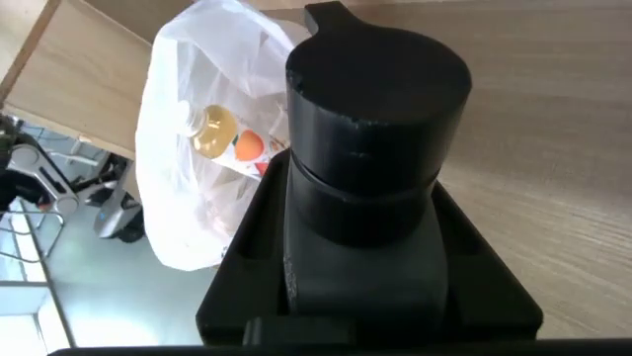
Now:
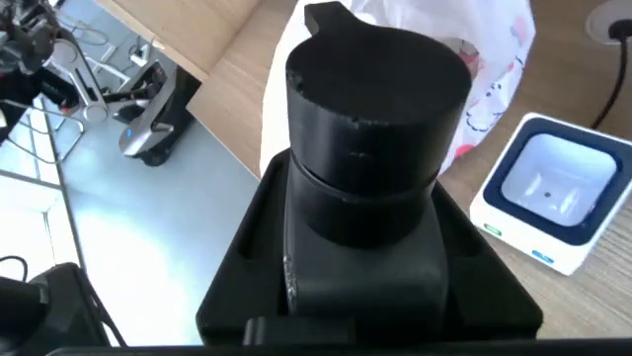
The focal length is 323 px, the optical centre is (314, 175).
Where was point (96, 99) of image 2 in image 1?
[64, 191]
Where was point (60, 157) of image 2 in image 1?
[44, 254]
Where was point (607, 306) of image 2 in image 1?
hidden
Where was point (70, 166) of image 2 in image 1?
[55, 260]
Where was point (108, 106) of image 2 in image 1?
[77, 195]
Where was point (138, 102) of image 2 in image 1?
[107, 184]
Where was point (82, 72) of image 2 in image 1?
[47, 169]
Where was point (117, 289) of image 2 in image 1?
out of view
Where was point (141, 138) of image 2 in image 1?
[114, 218]
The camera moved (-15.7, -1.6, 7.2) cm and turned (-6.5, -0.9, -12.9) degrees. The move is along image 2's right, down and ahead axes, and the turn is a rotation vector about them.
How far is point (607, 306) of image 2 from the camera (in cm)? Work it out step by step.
Same point in image 1: hidden, so can't triangulate
Depth by eye ≈ 27.1 cm
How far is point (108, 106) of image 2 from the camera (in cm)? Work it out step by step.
Same point in image 1: (77, 195)
Lens distortion: small
Corrected for the turn = (77, 195) rotated by (6.5, 0.9, 12.9) degrees = (88, 106)
Disparity in x = 88 - 108 = -20 px
Pixels from centre = 88 - 314 = -226 px
Depth = (focal length * move right - pixels from centre * move ahead) / disparity = (323 * (-15.7) - (-226) * 7.2) / (-20) = (-5071.1 - (-1627.2)) / (-20) = -3443.9 / (-20) = 172.2 cm
